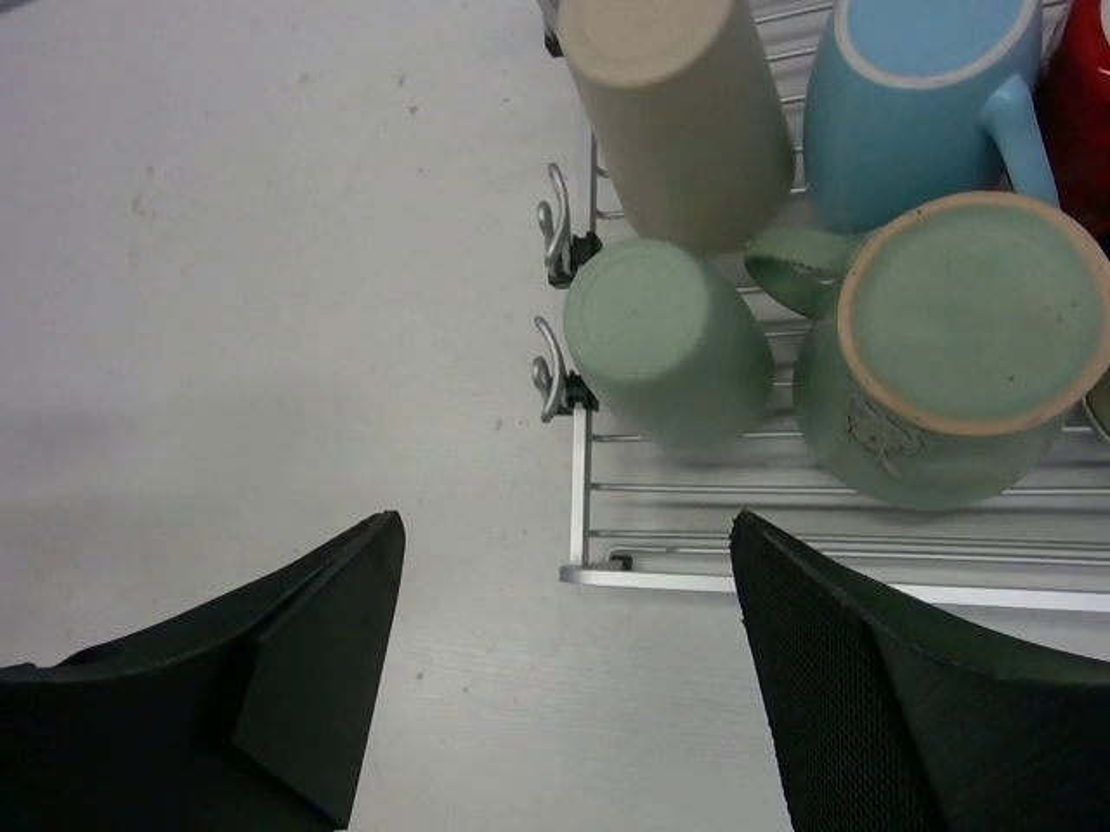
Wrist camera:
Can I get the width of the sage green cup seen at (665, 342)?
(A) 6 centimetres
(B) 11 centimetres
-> A
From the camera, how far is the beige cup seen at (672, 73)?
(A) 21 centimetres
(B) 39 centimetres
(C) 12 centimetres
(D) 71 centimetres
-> A
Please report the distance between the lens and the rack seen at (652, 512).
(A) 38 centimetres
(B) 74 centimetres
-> A
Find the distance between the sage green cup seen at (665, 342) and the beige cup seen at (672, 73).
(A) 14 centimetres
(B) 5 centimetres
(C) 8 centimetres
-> C
